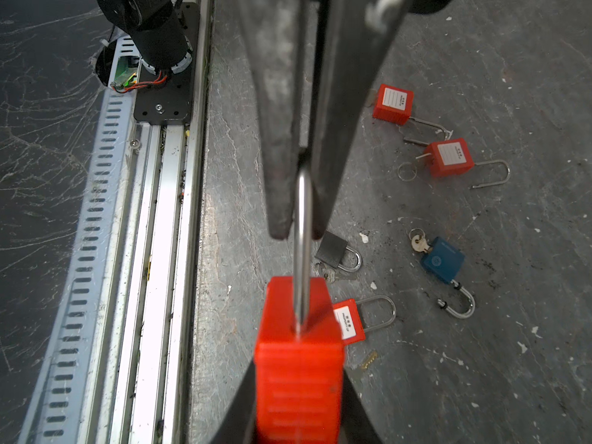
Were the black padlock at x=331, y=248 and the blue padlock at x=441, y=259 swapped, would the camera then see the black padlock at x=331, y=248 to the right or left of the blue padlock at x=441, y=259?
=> right
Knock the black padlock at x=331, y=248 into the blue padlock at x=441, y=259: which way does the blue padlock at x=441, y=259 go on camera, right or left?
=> right
